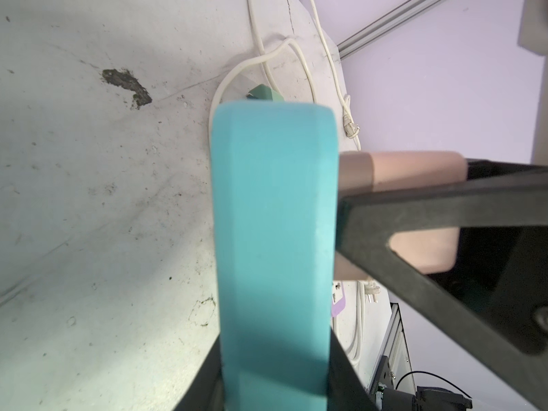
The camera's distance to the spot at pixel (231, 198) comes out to 5 centimetres.
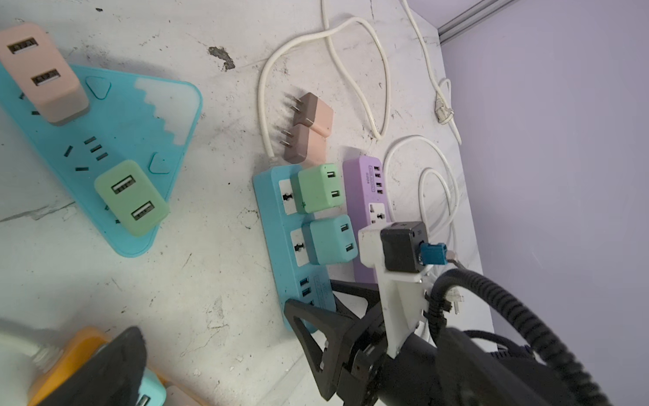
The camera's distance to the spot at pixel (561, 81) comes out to 64 centimetres.
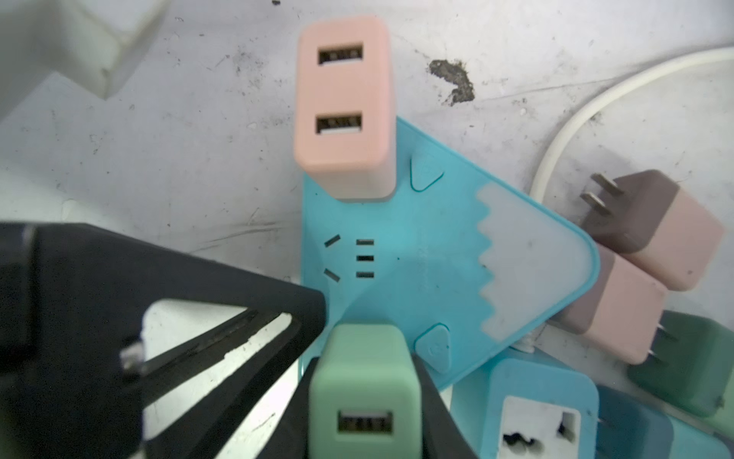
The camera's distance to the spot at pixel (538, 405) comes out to 11 centimetres.
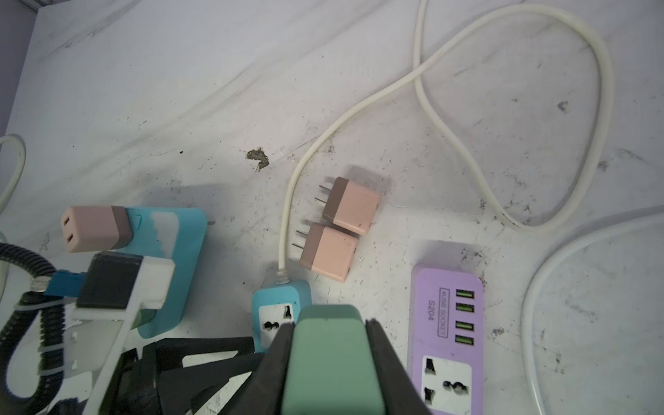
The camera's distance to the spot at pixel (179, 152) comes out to 31 centimetres.
